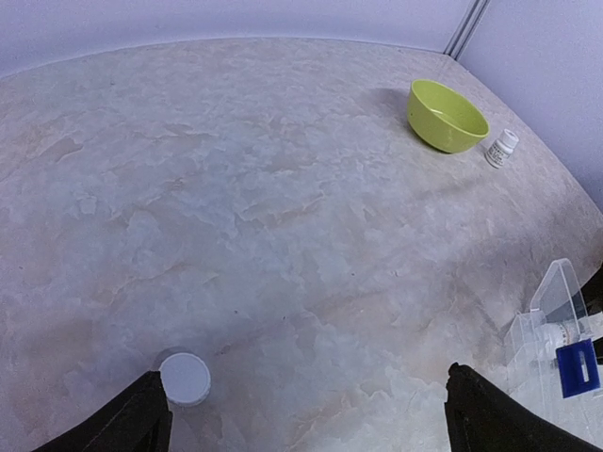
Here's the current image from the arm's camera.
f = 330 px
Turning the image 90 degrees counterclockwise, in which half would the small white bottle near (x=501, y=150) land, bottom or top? top
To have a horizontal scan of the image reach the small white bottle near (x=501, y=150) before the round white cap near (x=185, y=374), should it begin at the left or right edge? right
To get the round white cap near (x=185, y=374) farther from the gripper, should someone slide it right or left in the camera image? left
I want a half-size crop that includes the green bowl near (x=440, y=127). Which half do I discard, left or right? left
